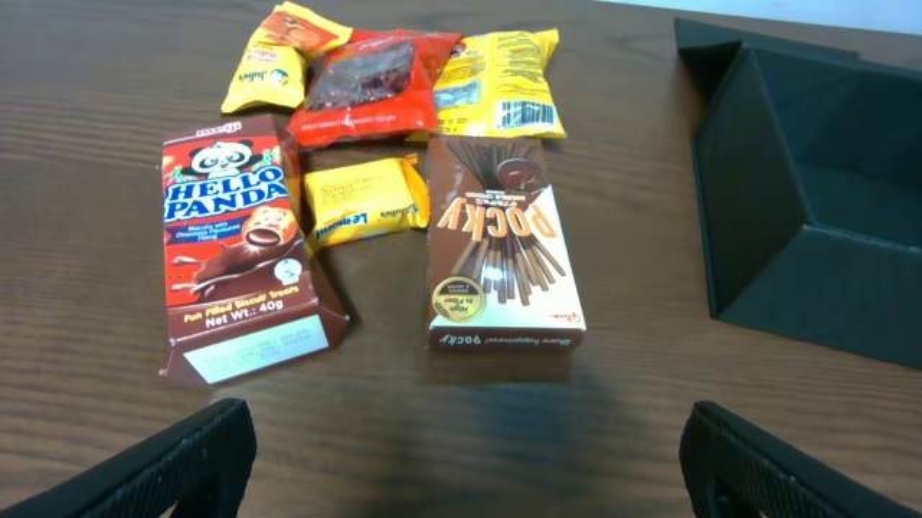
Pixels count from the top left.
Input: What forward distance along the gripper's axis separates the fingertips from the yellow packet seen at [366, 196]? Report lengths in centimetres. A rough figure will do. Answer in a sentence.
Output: In the gripper's forward direction, the gap from the tips to the yellow packet seen at [366, 196] measures 18 cm.
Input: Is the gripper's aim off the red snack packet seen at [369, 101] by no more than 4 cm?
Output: no
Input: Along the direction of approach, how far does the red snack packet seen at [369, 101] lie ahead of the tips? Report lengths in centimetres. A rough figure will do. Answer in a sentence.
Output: The forward distance from the fingertips along the gripper's axis to the red snack packet seen at [369, 101] is 25 cm.
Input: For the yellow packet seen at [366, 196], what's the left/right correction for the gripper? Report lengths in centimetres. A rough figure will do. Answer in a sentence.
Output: The TCP must translate sideways to align with the yellow packet seen at [366, 196], by 6 cm left.
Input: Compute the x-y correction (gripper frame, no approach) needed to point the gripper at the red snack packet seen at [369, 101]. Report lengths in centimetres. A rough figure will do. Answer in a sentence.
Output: Aligning the claw with the red snack packet seen at [369, 101] in the gripper's own frame takes 6 cm left and 3 cm up.
